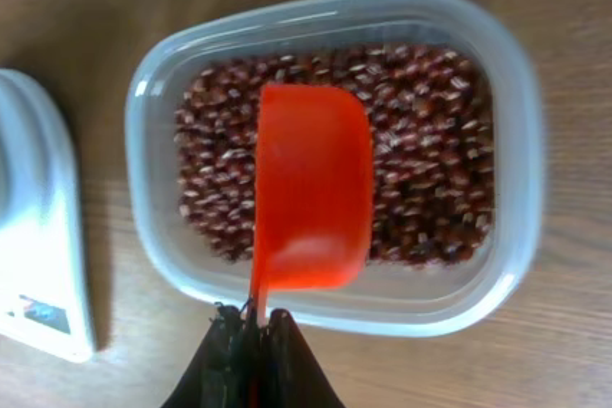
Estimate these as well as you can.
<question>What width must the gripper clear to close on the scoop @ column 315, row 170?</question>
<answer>3.1 cm</answer>
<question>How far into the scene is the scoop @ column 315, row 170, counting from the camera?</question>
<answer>12.2 cm</answer>
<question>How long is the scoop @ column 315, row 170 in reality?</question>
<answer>5.7 cm</answer>
